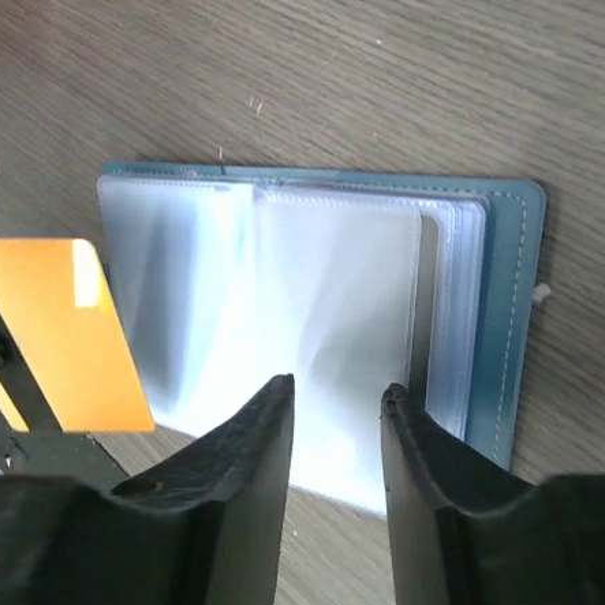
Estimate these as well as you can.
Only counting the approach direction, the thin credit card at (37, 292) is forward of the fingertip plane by 1 inch.
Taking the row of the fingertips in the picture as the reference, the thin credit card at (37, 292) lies above it.
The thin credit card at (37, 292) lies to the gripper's left.
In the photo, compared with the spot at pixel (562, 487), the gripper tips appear higher.
